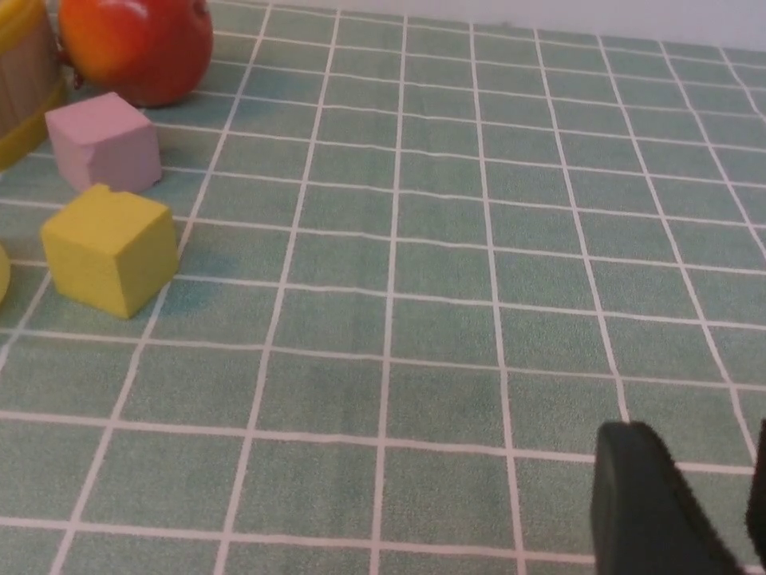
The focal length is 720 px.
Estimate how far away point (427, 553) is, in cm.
23.7
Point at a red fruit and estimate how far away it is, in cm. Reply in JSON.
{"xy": [137, 42], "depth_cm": 36.7}
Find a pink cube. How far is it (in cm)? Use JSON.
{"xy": [102, 134], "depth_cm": 32.9}
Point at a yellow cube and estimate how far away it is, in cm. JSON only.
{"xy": [109, 234], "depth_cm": 28.0}
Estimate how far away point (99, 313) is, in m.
0.298
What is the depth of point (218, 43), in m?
0.476
